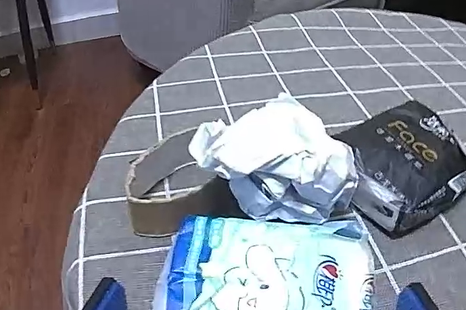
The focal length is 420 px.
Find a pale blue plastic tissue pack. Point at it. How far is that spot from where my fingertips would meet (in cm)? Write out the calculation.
Where the fingertips would meet: pixel (258, 283), depth ≈ 13.1 cm
Pale blue plastic tissue pack: pixel (266, 296), depth ≈ 13.1 cm
Ahead = object depth - fingertip depth = 13.1 - 13.1 = 0.0 cm
Right of the fingertips ≈ 0.2 cm
Down from the fingertips ≈ 0.4 cm
Total distance = √(ahead² + right² + down²) = √(0.0² + 0.2² + 0.4²) = 0.4 cm
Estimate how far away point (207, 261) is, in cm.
14.1
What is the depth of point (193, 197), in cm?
16.3
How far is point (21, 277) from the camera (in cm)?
72.4
